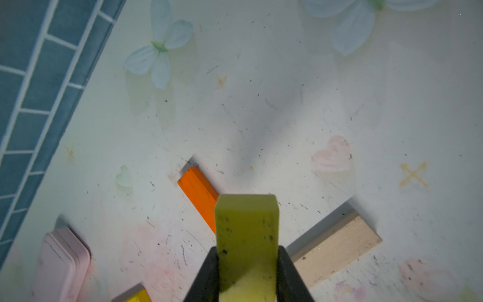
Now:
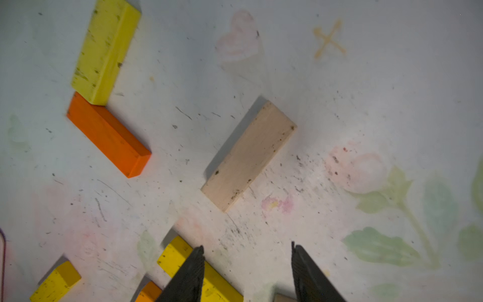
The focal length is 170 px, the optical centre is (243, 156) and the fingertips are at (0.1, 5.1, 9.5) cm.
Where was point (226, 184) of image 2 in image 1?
[311, 269]
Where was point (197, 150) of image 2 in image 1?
[282, 230]
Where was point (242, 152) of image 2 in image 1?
[329, 248]
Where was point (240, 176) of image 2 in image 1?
[325, 266]
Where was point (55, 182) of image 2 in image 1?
[147, 223]
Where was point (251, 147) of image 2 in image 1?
[338, 246]
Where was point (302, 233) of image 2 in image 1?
out of view
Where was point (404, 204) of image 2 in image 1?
out of view
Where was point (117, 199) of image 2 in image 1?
[200, 250]
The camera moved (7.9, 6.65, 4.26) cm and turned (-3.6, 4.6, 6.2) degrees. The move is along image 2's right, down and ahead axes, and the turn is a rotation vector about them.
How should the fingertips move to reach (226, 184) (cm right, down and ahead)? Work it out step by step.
Same point in image 1: (311, 269)
Lens distortion: small
Without the rotation = (311, 269) rotated by (3.6, -4.6, -6.2) degrees = (304, 245)
Parallax in x = 304 - 226 = 78 px
Pixels from centre = 304 - 243 = 61 px
Depth = (focal length * move right - pixels from centre * move ahead) / parallax = (170 * 7.9 - 61 * 4.26) / 78 = (1343 - 259.86) / 78 = 1083.14 / 78 = 13.9 cm
Right of the camera: about -1.4 cm
Down from the camera: about 2.1 cm
From the fingertips = (right, down, depth) - fingertips = (-1.4, 2.1, 13.9) - (0.1, 5.1, 9.5) = (-1.5, -3.0, 4.4) cm
Between the fingers? no
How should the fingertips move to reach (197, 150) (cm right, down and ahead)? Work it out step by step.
Same point in image 1: (282, 230)
Lens distortion: small
Without the rotation = (282, 230) rotated by (3.6, -4.6, -6.2) degrees = (274, 213)
Parallax in x = 274 - 197 = 77 px
Pixels from centre = 274 - 243 = 31 px
Depth = (focal length * move right - pixels from centre * move ahead) / parallax = (170 * 7.9 - 31 * 4.26) / 77 = (1343 - 132.06) / 77 = 1210.94 / 77 = 15.7 cm
Right of the camera = (x - centre x) * depth / focal length = (197 - 243) * 15.7 / 170 = -4.2 cm
Down from the camera = (y - centre y) * depth / focal length = (150 - 156) * 15.7 / 170 = -0.6 cm
From the fingertips = (right, down, depth) - fingertips = (-4.2, -0.6, 15.7) - (0.1, 5.1, 9.5) = (-4.3, -5.7, 6.2) cm
Between the fingers? no
